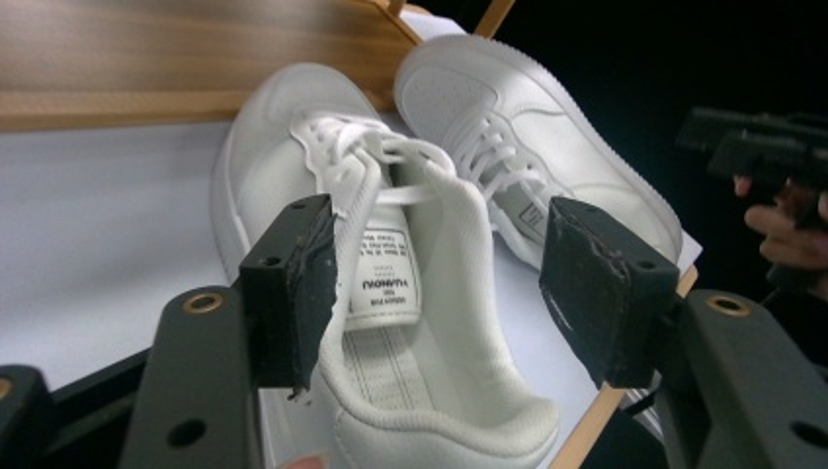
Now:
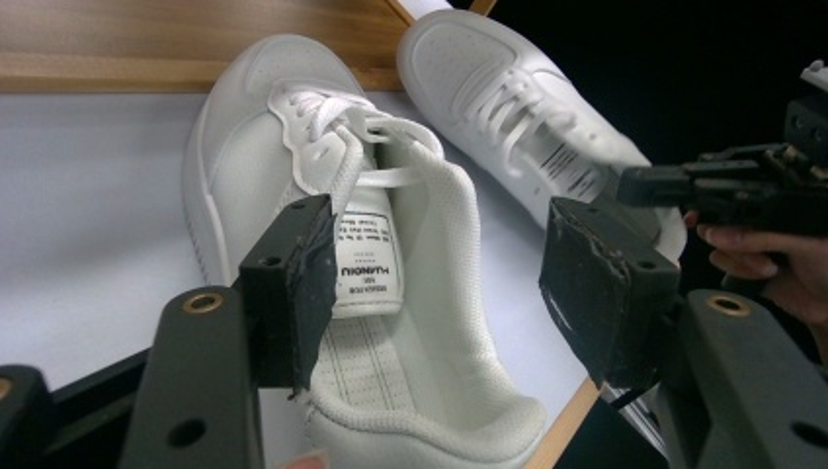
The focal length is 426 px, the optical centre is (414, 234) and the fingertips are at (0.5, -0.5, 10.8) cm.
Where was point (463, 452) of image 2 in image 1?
[483, 447]
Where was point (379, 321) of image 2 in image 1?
[399, 332]
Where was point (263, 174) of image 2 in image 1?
[288, 196]
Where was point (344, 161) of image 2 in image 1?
[364, 181]
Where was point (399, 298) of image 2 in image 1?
[417, 309]
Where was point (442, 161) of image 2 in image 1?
[454, 178]
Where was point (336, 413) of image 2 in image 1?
[364, 413]
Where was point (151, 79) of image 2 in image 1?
[179, 110]
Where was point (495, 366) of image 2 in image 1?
[510, 371]
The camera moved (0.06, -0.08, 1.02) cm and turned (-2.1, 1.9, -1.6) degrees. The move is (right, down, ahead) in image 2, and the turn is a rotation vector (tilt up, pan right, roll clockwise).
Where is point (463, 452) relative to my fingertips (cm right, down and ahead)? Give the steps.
In image 1: (483, 447)
Lens distortion: small
With the camera's turn undone = (483, 447) rotated by (2.1, -1.9, 1.6) degrees = (462, 429)
Parallax in y = 429 - 452 = -23 px
Pixels from centre = 429 - 234 = 195 px
Depth = (focal length * move down - pixels from centre * move ahead) / parallax = (426 * (-0.08) - 195 * 1.02) / (-23) = (-34.08 - 198.9) / (-23) = -232.98 / (-23) = 10.1 cm
Right of the camera = (x - centre x) * depth / focal length = (463 - 414) * 10.1 / 426 = 1.2 cm
Down from the camera = (y - centre y) * depth / focal length = (452 - 234) * 10.1 / 426 = 5.2 cm
Offset = (right, down, depth) - fingertips = (1.2, 5.2, 10.1) - (0.5, -0.5, 10.8) = (0.7, 5.7, -0.7) cm
Between the fingers? no
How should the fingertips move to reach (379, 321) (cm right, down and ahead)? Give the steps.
In image 1: (399, 332)
Lens distortion: small
With the camera's turn undone = (399, 332) rotated by (2.1, -1.9, 1.6) degrees = (383, 315)
Parallax in y = 315 - 321 = -6 px, too small to triangulate
Depth by eye ≈ 19.5 cm
Right of the camera = (x - centre x) * depth / focal length = (379 - 414) * 19.5 / 426 = -1.6 cm
Down from the camera = (y - centre y) * depth / focal length = (321 - 234) * 19.5 / 426 = 4.0 cm
Offset = (right, down, depth) - fingertips = (-1.6, 4.0, 19.5) - (0.5, -0.5, 10.8) = (-2.1, 4.5, 8.7) cm
Between the fingers? no
